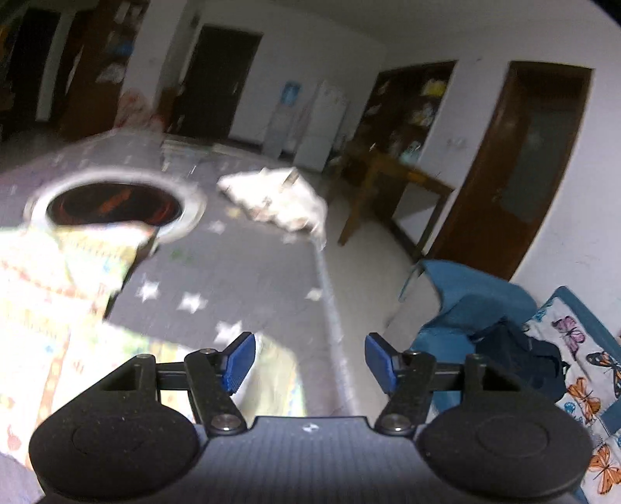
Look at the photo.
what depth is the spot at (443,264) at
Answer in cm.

104.2 cm

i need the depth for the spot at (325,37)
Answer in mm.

3567 mm

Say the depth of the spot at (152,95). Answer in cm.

297.6 cm

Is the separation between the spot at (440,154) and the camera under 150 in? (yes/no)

Yes

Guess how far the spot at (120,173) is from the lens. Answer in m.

0.465 m

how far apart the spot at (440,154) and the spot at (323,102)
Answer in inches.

91.3 in

